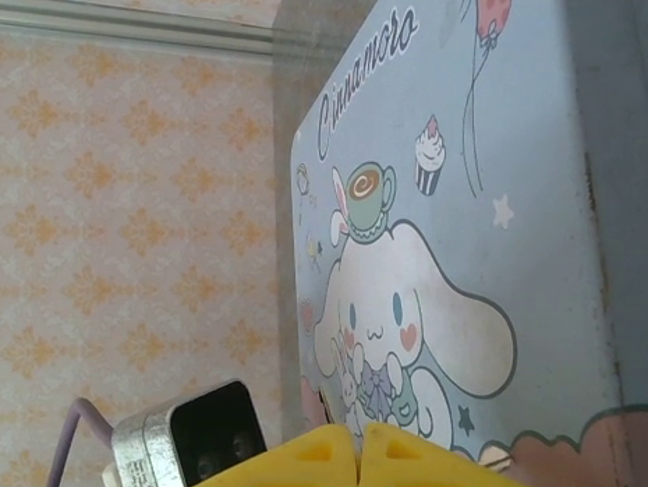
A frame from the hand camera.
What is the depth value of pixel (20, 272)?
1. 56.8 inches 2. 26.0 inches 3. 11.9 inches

2

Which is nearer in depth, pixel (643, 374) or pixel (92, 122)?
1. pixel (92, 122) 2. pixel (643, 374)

2

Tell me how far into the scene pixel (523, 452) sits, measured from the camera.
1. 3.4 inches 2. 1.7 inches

1

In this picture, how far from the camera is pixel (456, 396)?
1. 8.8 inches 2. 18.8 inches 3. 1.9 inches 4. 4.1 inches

4

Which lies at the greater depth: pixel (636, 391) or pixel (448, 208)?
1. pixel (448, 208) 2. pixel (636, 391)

1

